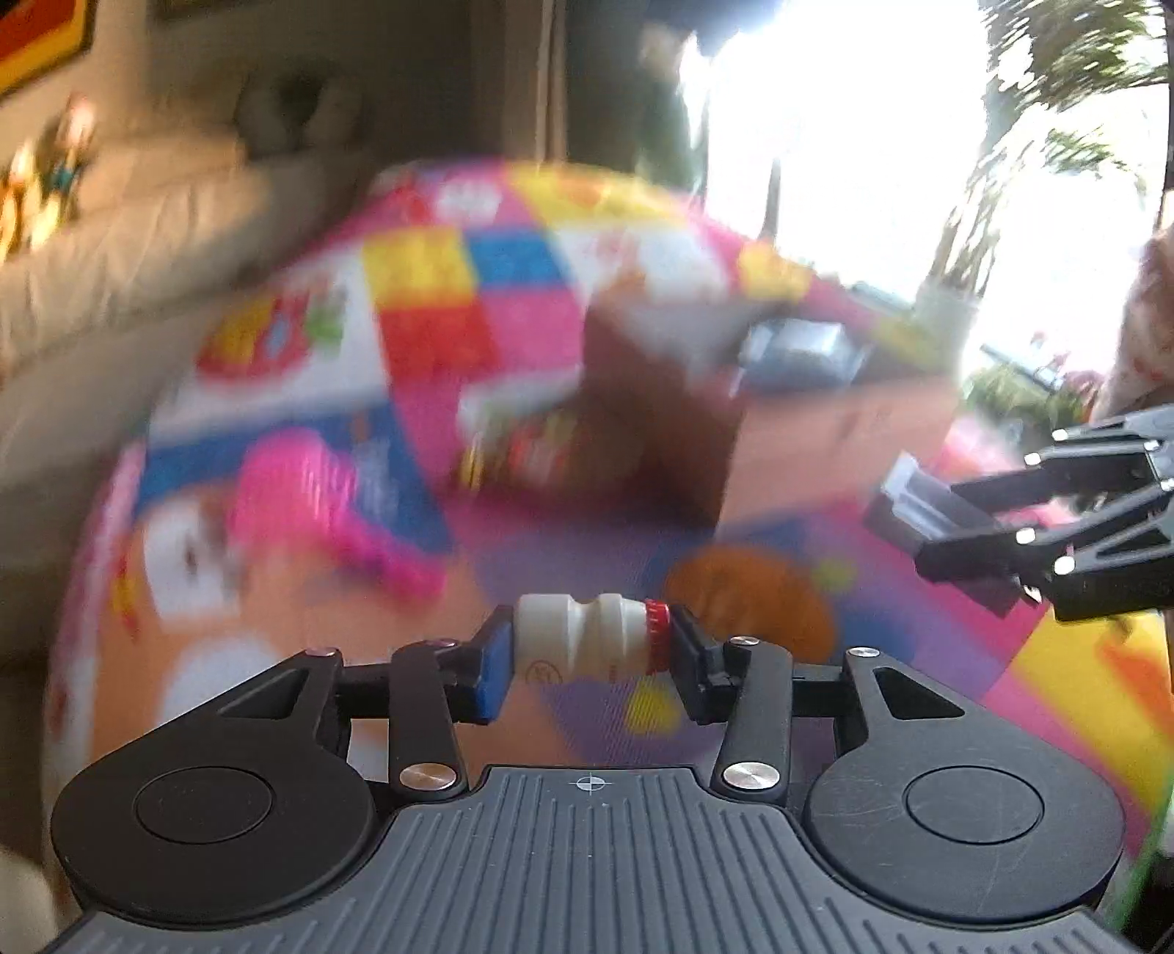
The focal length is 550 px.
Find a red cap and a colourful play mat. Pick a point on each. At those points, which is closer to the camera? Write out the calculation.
Red cap: pixel (658, 638), depth ≈ 12.7 cm
Colourful play mat: pixel (352, 616), depth ≈ 22.2 cm
Compare the depths: 12.7 < 22.2
Answer: red cap
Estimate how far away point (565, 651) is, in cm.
12.7
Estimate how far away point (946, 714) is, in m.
0.071
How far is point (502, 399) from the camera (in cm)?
39.3
